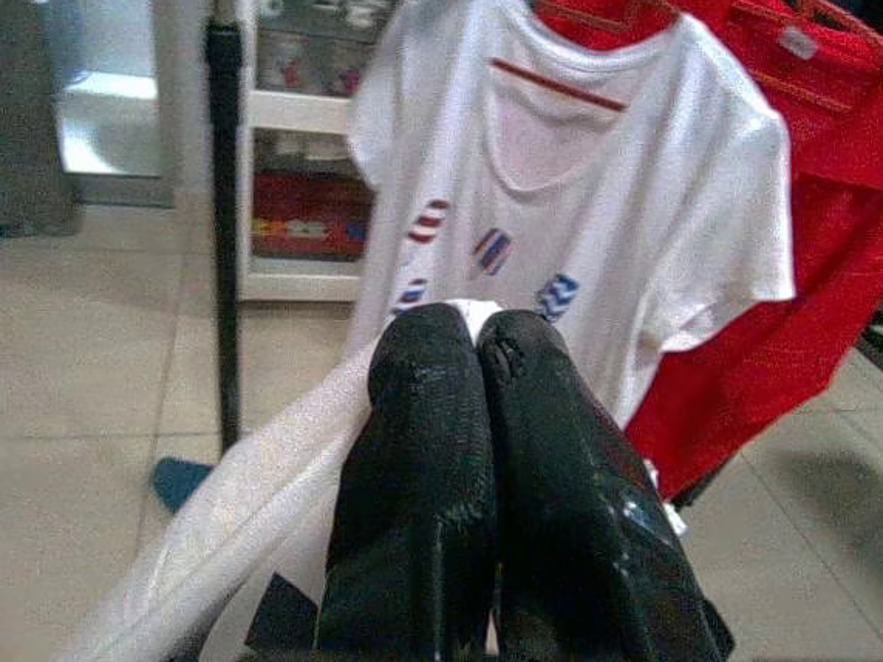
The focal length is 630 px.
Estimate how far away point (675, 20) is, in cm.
46.7
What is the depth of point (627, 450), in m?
0.065
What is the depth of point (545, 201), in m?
0.569
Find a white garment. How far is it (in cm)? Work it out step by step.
Location: (634, 225)
Endpoints: (350, 139), (791, 257)
Size in pixels = √((791 − 350)² + (257 − 139)²) = 457 px
Physical size ≈ 40.7 cm
Depth = focal length × physical size ÷ size in pixels = 630 × 40.7 ÷ 457 = 56.1 cm
